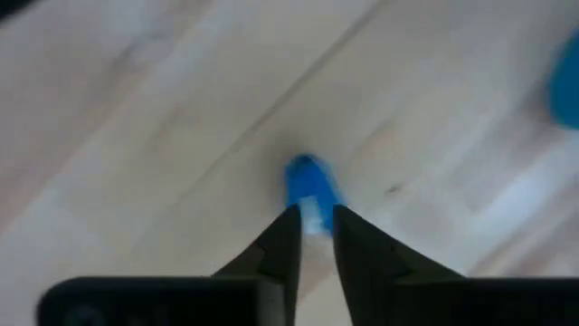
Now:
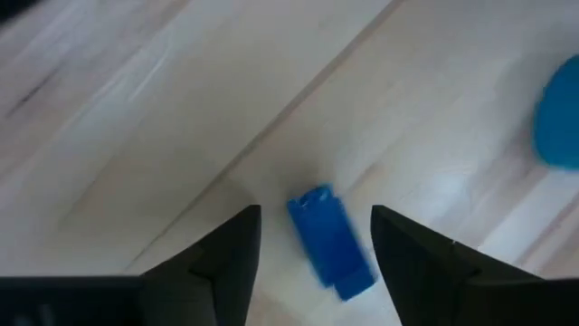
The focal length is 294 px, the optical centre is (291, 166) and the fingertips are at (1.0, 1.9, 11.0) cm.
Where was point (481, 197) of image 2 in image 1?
[493, 156]
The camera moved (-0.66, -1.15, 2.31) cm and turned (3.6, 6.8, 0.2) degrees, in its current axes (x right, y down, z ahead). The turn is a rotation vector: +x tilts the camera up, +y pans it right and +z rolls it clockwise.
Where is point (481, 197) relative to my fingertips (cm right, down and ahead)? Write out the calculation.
In image 1: (493, 156)
Lens distortion: small
Corrected for the turn = (493, 156) rotated by (-3.6, -6.8, -0.2) degrees = (445, 174)
Disparity in x = 445 - 481 = -36 px
Pixels from centre = 445 - 291 = 154 px
Depth = (focal length × move right - pixels from centre × move ahead) / disparity = (294 × (-0.66) - 154 × 2.31) / (-36) = (-194.04 - 355.74) / (-36) = -549.78 / (-36) = 15.3 cm
Right of the camera = (x - centre x) × depth / focal length = (481 - 291) × 15.3 / 294 = 9.9 cm
Down from the camera = (y - centre y) × depth / focal length = (197 - 166) × 15.3 / 294 = 1.6 cm
Offset = (right, down, depth) - fingertips = (9.9, 1.6, 15.3) - (1.0, 1.9, 11.0) = (8.9, -0.3, 4.3) cm
If I closed now, would that point be between the fingertips? no
